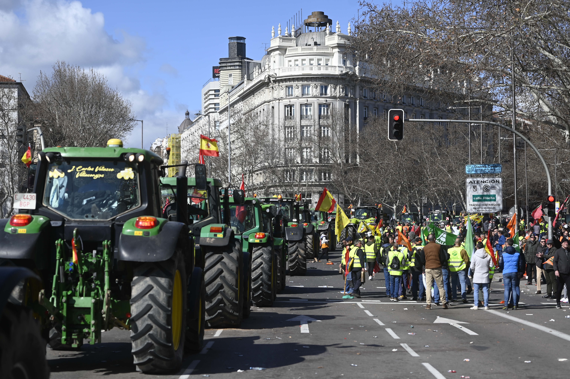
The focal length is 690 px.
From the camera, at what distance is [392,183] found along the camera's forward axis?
213ft

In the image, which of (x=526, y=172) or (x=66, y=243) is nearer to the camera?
(x=66, y=243)

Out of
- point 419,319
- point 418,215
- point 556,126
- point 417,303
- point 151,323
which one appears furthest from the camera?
point 418,215

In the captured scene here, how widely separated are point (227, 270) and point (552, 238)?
13.2m

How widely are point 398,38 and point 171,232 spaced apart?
1693cm

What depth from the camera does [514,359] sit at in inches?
374

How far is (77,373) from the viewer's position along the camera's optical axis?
812 centimetres

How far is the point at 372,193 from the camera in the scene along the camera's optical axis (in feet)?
218

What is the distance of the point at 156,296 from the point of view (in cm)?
751

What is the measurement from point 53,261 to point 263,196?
6476cm

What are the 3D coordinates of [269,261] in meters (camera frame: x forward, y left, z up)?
(15.48, 0.34, -1.61)

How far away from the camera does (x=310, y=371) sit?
8.43m

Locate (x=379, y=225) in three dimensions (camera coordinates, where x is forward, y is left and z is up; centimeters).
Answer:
(3631, -495, -189)

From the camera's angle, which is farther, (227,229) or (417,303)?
(417,303)

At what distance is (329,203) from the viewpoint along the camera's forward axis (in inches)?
1272

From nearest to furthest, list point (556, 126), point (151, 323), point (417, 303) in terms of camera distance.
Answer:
1. point (151, 323)
2. point (417, 303)
3. point (556, 126)

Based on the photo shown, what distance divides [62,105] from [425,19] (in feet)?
98.9

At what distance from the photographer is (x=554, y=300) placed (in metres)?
19.1

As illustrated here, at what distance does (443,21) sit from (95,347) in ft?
53.4

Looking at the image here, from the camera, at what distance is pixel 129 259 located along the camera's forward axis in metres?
7.43

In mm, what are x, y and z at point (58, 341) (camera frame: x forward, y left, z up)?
(9109, 2979, -2005)

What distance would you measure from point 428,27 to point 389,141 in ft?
139

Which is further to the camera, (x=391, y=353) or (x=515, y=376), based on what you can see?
(x=391, y=353)
